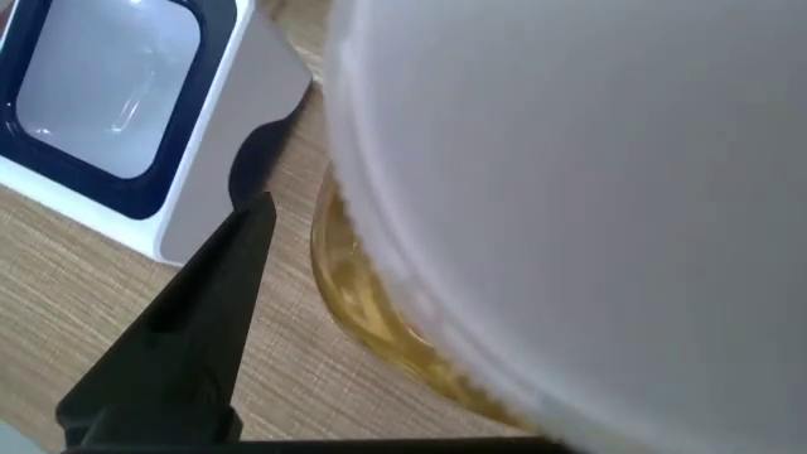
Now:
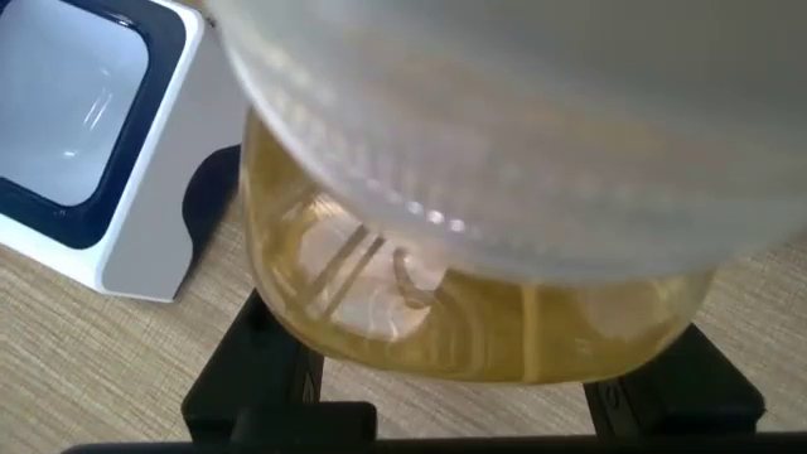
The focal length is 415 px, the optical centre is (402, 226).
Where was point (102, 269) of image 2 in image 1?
[161, 238]
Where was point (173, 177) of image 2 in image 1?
[222, 150]
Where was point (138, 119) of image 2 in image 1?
[190, 93]
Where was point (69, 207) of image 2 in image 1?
[128, 180]
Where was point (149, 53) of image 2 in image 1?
[199, 28]
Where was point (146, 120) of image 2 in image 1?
[199, 94]
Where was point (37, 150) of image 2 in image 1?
[94, 125]
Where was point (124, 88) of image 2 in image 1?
[175, 63]
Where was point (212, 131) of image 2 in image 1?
[256, 106]
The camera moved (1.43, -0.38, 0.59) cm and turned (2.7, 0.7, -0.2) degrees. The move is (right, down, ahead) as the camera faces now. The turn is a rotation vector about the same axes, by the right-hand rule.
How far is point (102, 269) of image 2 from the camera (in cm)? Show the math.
Match in image 1: (161, 238)
Lens distortion: small
With the camera's turn undone = (161, 238) rotated by (-2.7, -0.7, 0.2) degrees = (153, 257)
Shift in x = 153 - 102 = 51 px
Pixels from centre = 153 - 402 = -249 px
Depth = (focal length * move right - pixels from centre * move ahead) / shift = (415 * 1.43 - (-249) * 0.59) / 51 = (593.45 - (-146.91)) / 51 = 740.36 / 51 = 14.5 cm
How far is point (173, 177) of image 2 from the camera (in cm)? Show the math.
Match in image 1: (222, 150)
Lens distortion: small
With the camera's turn undone = (222, 150) rotated by (-2.7, -0.7, 0.2) degrees = (218, 169)
Shift in x = 218 - 173 = 45 px
Pixels from centre = 218 - 402 = -184 px
Depth = (focal length * move right - pixels from centre * move ahead) / shift = (415 * 1.43 - (-184) * 0.59) / 45 = (593.45 - (-108.56)) / 45 = 702.01 / 45 = 15.6 cm
